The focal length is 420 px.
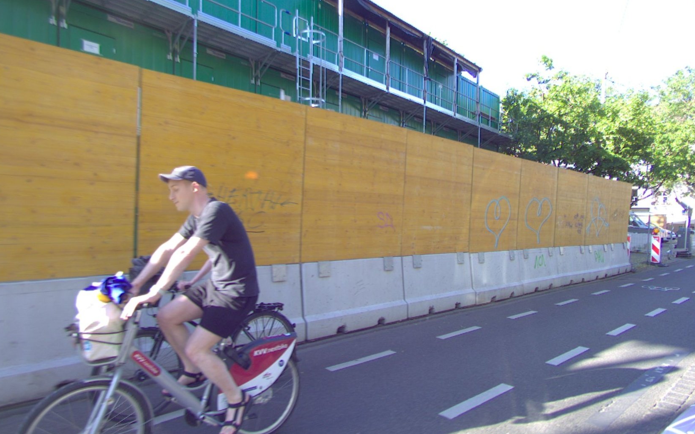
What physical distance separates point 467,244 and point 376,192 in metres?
2.68

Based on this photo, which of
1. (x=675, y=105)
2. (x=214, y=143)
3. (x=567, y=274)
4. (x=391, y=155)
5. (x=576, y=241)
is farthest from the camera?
(x=675, y=105)

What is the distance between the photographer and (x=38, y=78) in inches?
144

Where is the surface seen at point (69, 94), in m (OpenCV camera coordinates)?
(-2.53, -1.07, 3.81)

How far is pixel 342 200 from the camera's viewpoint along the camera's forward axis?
599cm

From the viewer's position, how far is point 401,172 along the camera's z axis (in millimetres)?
6781

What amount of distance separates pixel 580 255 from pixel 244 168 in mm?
10383

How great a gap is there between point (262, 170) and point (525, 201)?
6883mm

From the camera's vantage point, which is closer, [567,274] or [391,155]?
[391,155]

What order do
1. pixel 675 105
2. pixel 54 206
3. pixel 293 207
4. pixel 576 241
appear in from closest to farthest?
1. pixel 54 206
2. pixel 293 207
3. pixel 576 241
4. pixel 675 105

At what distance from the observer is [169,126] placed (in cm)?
444

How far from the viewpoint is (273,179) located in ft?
17.2

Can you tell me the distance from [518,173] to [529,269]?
86.4 inches

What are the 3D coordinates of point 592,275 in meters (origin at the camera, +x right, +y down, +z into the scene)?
(6.97, 1.60, 12.00)

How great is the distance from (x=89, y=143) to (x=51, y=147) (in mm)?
303

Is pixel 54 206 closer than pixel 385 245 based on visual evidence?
Yes

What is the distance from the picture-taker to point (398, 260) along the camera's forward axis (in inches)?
268

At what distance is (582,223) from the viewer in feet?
39.3

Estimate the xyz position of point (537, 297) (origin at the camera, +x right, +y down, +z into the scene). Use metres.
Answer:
(4.10, 1.67, 9.07)

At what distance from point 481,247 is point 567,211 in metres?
4.26

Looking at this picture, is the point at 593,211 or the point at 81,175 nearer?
the point at 81,175

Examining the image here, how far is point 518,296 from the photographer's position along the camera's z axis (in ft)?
30.1

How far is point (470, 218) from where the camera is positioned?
8.15m
